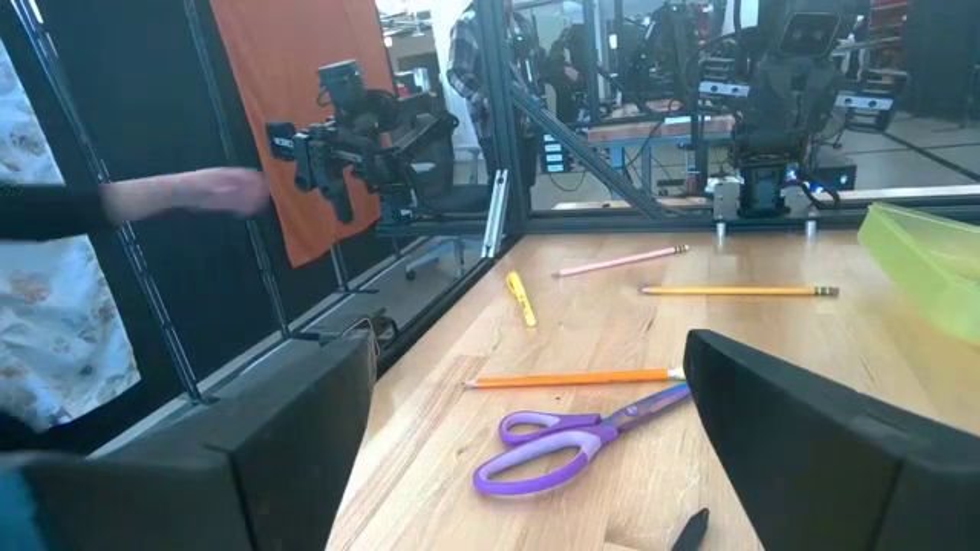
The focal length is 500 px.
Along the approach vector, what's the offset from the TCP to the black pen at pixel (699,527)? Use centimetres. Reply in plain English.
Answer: To be level with the black pen at pixel (699,527), the gripper must still advance 10.8cm.
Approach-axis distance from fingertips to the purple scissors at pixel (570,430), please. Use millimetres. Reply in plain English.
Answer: Depth-wise, along the approach, the purple scissors at pixel (570,430) lies in front of the fingers by 190mm.
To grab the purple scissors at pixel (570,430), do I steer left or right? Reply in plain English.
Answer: To reach the purple scissors at pixel (570,430), the hand has to go right.
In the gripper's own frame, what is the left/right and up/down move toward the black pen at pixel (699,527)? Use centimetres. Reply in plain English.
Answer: The sideways and vertical offset from the gripper's axis to the black pen at pixel (699,527) is 10.4cm to the right and 16.8cm down.
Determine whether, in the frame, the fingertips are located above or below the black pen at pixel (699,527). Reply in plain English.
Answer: The fingertips appear above the black pen at pixel (699,527) in the frame.
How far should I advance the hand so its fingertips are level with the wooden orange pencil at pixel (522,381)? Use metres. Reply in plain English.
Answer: Only counting the approach direction, the wooden orange pencil at pixel (522,381) is forward of the fingertip plane by 0.270m.
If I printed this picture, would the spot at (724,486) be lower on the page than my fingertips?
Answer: Yes.
